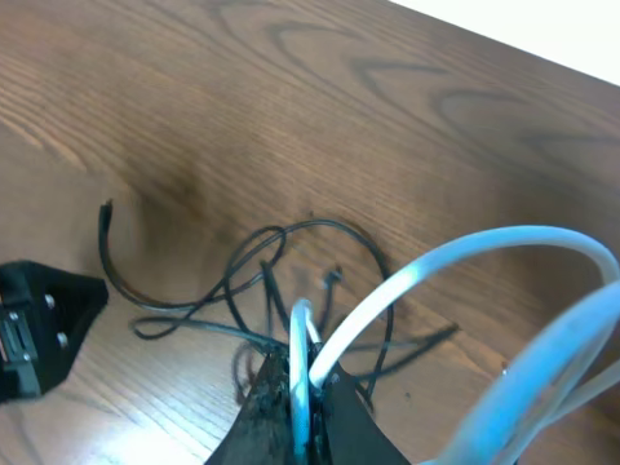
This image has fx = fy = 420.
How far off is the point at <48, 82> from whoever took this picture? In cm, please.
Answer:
46.6 centimeters
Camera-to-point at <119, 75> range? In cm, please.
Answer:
47.0 centimeters
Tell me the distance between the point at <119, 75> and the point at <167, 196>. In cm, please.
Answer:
16.7 centimeters
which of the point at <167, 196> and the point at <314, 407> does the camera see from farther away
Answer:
the point at <167, 196>
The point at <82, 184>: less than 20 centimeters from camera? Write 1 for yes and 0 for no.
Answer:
0
